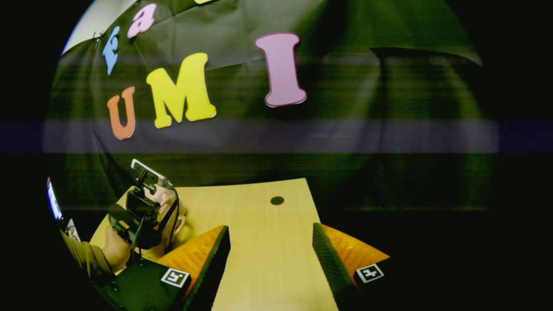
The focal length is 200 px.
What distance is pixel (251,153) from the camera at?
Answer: ~86.3 centimetres.
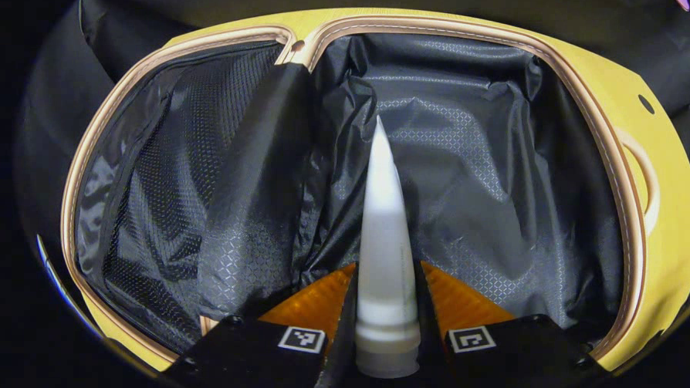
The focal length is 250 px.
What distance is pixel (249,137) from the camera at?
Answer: ~11.8 centimetres.
